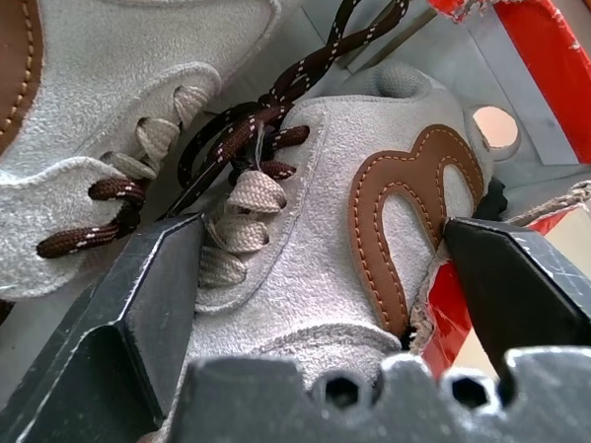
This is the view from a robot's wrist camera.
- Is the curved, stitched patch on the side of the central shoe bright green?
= No, it is brown.
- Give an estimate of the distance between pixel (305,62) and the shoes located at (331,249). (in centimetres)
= 6.3
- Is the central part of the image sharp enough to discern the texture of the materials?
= Yes, it is reasonably sharp.
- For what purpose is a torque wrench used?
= A torque wrench is used to tighten fasteners to a specified torque.
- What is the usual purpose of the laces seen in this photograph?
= They are normally used to fasten shoes securely on the feet.
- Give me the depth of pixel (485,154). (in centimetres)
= 12.9
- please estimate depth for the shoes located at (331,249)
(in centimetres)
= 9.6
